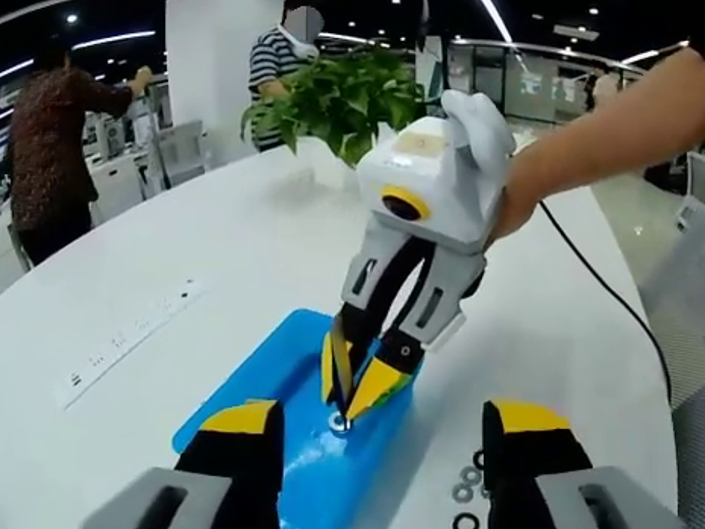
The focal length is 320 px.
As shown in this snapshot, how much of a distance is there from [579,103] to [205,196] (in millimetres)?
6184

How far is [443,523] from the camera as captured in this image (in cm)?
15.5

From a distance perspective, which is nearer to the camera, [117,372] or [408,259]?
[408,259]

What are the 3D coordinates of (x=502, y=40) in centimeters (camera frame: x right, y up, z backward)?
(260.1, 407.1, -425.2)

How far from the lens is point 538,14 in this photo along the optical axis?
3.230 m

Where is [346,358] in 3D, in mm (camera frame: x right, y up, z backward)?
(-4, -60, -199)

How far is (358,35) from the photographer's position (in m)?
4.394

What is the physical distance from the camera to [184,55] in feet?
8.403

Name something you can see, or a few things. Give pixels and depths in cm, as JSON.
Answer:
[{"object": "shallow blue container", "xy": [293, 461], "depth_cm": 20.5}, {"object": "white power strip", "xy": [125, 344], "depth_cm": 31.7}]

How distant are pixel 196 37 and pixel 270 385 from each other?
3.628m

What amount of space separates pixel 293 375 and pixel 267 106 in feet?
1.853

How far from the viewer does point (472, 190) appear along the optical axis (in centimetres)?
15.1

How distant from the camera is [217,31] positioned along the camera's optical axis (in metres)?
2.322

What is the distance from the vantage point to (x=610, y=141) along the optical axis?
0.534ft

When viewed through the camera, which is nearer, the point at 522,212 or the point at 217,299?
the point at 522,212

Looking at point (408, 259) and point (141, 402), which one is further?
point (141, 402)

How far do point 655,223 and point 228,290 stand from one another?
378.7 cm

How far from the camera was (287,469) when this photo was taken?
0.656ft
